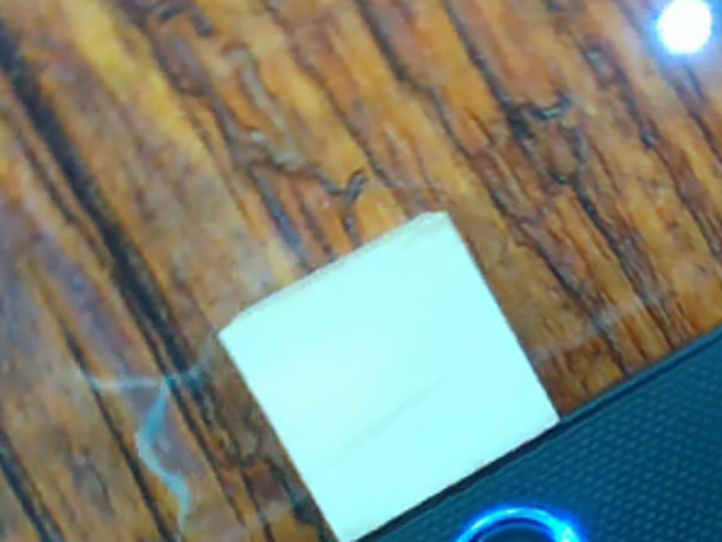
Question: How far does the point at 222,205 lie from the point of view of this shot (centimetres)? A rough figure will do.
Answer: 32 centimetres

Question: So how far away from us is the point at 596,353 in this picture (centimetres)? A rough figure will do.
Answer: 32 centimetres

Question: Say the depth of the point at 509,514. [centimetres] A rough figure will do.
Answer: 27 centimetres

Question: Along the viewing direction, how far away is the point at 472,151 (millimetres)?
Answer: 318 millimetres

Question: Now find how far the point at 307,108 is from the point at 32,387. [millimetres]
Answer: 107 millimetres

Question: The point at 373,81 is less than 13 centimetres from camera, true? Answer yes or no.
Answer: no

